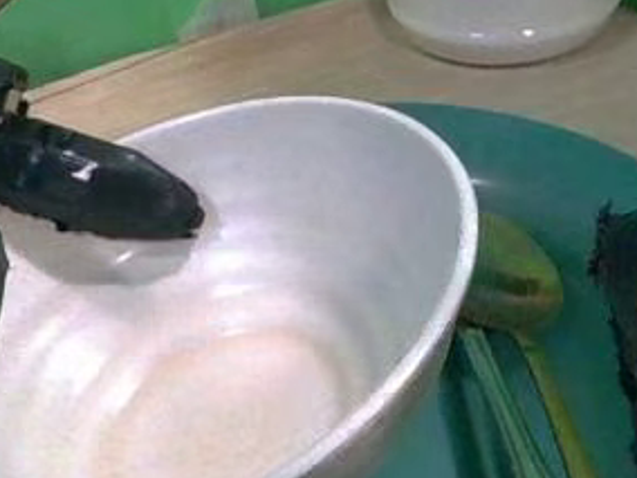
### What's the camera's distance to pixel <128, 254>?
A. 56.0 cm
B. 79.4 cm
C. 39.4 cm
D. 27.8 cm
D

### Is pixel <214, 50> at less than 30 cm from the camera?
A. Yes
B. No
B

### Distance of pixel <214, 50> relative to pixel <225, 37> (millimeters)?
14 mm.

